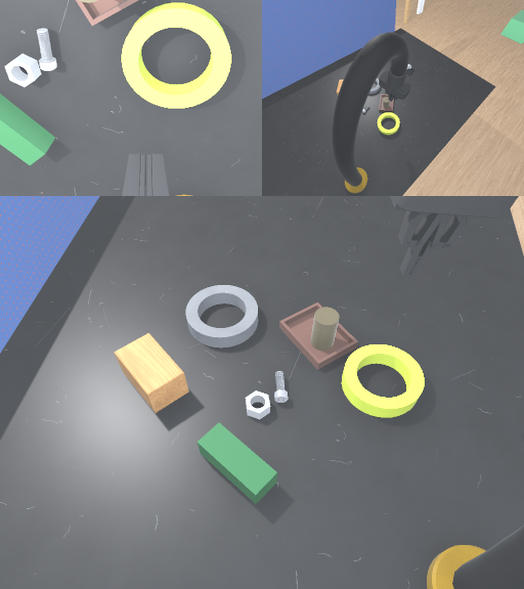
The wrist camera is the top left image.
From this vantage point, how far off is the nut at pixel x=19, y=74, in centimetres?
Roughly 32.9 cm
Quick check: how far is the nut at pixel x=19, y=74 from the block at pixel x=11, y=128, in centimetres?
Roughly 7.1 cm
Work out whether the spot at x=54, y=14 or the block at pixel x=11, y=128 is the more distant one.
The block at pixel x=11, y=128
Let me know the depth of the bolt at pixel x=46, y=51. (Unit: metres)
Roughly 0.298 m
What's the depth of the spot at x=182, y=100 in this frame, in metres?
Roughly 0.287 m
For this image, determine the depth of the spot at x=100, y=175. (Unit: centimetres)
Roughly 41.4 cm
